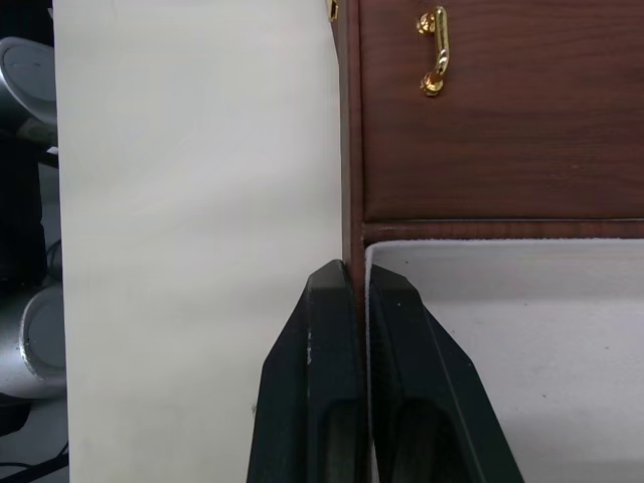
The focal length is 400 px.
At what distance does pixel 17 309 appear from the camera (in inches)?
12.23

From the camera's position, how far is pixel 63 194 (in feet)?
0.703

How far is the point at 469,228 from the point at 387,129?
2.7 centimetres

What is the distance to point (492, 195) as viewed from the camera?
0.272 feet

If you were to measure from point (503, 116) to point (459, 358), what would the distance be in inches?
2.15

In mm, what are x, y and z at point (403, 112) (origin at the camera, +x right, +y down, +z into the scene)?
(17, -28, 84)

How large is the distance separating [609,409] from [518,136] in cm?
7.7

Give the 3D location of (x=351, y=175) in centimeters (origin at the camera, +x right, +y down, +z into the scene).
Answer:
(0.6, -1.3, 8.1)

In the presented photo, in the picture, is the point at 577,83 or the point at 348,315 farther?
the point at 577,83

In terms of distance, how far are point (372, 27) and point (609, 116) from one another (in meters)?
0.057

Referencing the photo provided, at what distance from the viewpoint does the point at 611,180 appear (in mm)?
85

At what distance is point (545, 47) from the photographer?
0.294 ft

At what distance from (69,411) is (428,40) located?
0.223 m

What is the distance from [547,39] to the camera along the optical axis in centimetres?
9.0

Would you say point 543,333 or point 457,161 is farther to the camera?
point 543,333

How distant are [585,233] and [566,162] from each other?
0.64 inches

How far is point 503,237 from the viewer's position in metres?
0.081

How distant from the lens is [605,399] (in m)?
0.103

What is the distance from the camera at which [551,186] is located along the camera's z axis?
3.32 inches

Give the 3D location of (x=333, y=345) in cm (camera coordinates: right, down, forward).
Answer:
(0.2, 1.7, 6.3)
